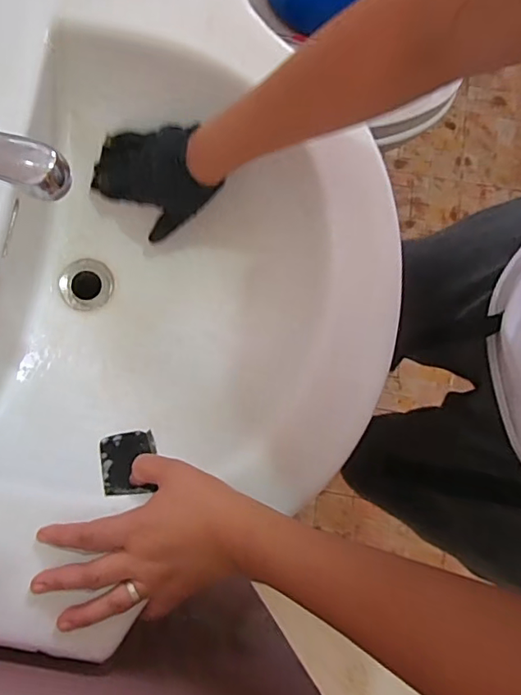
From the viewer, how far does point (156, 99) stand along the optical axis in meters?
0.518

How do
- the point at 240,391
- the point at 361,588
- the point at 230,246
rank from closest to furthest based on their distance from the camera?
the point at 361,588, the point at 240,391, the point at 230,246

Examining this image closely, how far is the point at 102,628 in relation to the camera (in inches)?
14.79

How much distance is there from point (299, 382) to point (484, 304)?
0.557 ft

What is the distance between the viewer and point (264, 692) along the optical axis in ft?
1.416

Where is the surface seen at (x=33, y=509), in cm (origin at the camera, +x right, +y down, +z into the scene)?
(-17.5, 12.2, 38.4)

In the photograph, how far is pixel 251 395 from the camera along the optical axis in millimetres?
490

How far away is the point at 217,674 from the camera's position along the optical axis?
43.0cm

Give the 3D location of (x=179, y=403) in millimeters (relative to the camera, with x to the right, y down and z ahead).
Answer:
(-81, 51, 502)

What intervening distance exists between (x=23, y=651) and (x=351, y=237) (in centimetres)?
43.2

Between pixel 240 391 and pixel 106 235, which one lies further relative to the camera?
pixel 106 235

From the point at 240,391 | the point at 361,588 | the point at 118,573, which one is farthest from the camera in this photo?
the point at 240,391

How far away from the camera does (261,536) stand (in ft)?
1.224

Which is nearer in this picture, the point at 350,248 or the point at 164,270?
the point at 350,248

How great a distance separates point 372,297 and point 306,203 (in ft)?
0.372

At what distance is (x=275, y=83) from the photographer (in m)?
0.387

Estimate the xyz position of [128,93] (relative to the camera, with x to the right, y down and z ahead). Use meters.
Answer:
(-0.137, -0.264, 0.507)

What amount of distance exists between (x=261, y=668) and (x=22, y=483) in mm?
249

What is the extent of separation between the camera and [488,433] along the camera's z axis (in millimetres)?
518

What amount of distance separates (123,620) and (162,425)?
0.535ft

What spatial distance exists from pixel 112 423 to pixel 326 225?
0.918 ft

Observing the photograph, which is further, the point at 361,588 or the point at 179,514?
the point at 179,514

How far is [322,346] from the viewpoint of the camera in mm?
494
